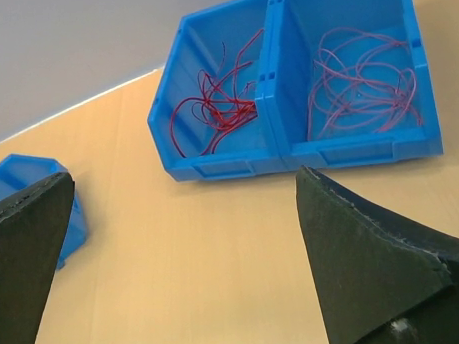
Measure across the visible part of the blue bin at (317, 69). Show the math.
Actual size ≈ 29.3 cm
Endpoints: (153, 102), (423, 48)
Apparent size = √((423 - 153)² + (102 - 48)²) = 275 px
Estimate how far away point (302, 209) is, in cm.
14.2
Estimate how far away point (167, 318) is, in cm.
43.0
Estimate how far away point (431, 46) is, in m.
0.481
